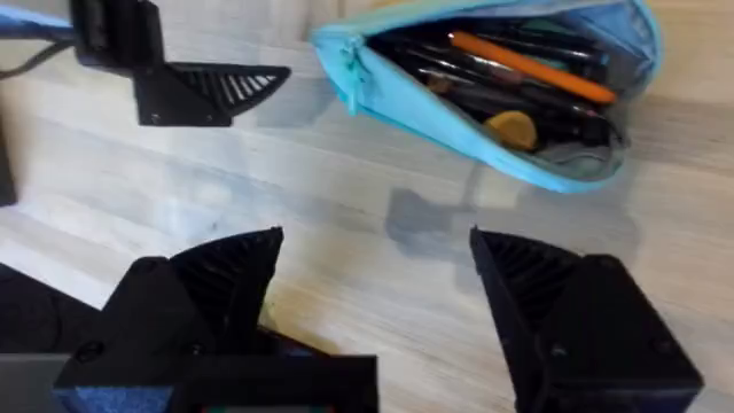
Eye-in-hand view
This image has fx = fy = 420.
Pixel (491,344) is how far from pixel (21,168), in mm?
626 millimeters

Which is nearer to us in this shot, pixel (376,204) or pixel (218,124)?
pixel (218,124)

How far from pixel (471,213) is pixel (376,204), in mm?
84 millimeters

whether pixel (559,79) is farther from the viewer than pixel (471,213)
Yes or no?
no

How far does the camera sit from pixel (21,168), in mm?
559 millimeters

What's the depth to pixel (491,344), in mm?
355 millimeters

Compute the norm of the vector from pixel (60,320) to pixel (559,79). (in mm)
2293 millimeters

